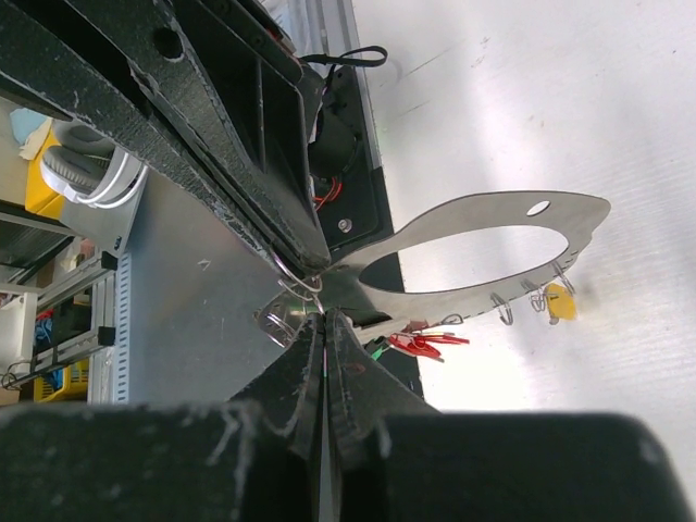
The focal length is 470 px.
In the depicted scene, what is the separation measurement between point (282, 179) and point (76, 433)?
0.144 m

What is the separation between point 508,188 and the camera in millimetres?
381

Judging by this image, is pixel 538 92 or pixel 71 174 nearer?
pixel 538 92

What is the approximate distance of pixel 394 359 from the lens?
41.2 centimetres

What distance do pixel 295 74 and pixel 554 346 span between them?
261mm

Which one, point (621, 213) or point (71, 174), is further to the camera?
point (71, 174)

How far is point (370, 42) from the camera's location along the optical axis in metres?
0.506

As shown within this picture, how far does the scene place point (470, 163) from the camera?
0.406 m

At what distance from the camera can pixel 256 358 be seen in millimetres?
513

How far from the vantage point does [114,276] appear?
0.745 meters

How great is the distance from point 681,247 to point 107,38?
1.099ft

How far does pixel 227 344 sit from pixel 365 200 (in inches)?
9.41

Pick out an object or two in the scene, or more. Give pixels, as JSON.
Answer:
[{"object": "red tag", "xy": [418, 344]}, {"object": "keyring", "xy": [561, 303]}]

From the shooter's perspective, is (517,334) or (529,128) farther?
(529,128)

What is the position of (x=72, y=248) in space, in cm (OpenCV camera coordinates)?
(-160.6, -7.3, 265.9)

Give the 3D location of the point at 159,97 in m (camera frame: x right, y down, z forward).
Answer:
(-0.058, -0.050, 0.142)

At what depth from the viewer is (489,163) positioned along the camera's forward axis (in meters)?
0.395

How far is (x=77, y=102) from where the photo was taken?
0.141m
